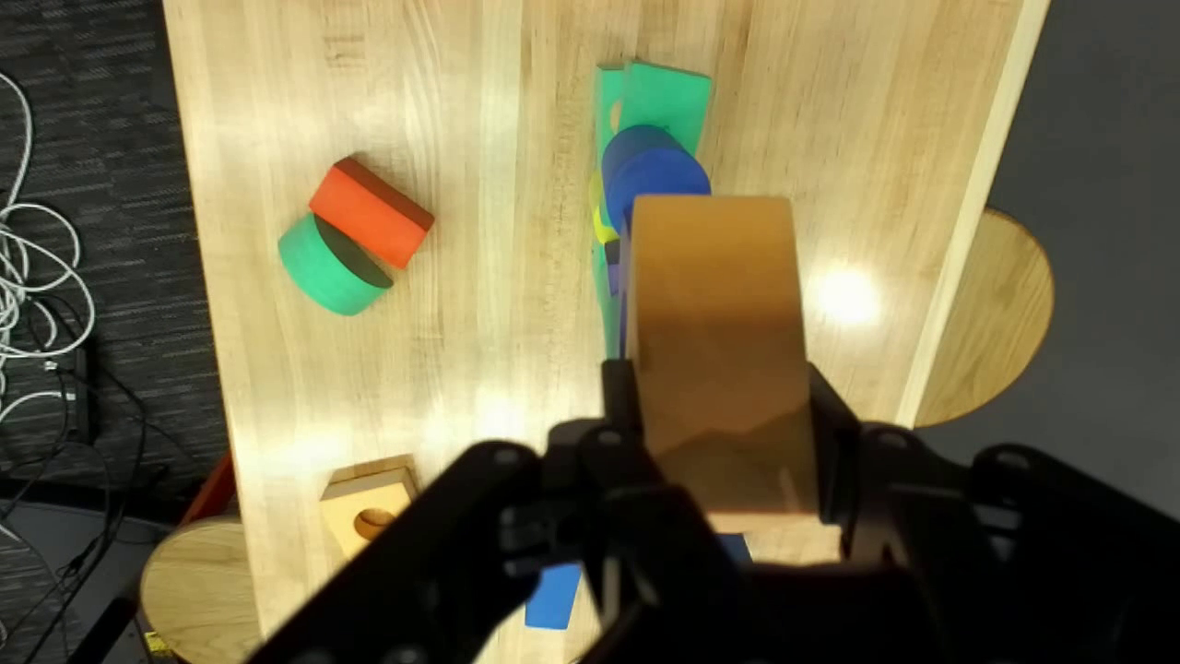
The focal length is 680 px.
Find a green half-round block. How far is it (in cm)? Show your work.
Position in the image: (334, 270)
Edges: (291, 229), (368, 306)
Size in the image = √((368 − 291)² + (306 − 229)²) = 109 px
True size ≈ 7.5 cm
Depth = focal length × true size / size in the image = 680 × 7.5 / 109 = 46.8 cm
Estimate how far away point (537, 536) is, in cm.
11.5
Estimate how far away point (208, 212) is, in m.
0.498
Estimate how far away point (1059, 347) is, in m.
1.694
